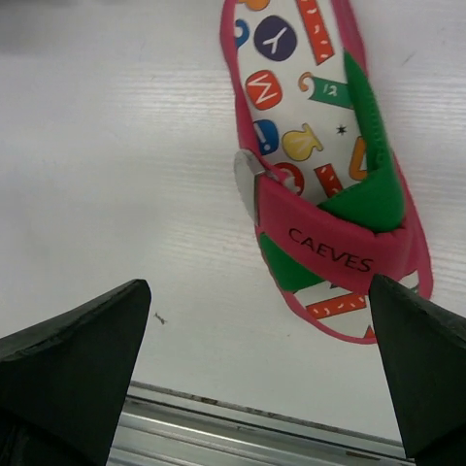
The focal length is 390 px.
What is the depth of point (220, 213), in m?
0.298
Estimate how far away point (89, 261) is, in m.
0.337
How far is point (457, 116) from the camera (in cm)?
24.5
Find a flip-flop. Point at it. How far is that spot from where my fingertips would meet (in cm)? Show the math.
Where the fingertips would meet: pixel (258, 285), depth ≈ 14.9 cm
Flip-flop: pixel (322, 186), depth ≈ 23.5 cm
Ahead = object depth − fingertip depth = 23.5 − 14.9 = 8.6 cm
Right of the fingertips ≈ 3.6 cm
Down from the fingertips ≈ -4.9 cm
Straight-line distance = √(ahead² + right² + down²) = √(8.6² + 3.6² + (-4.9)²) = 10.5 cm
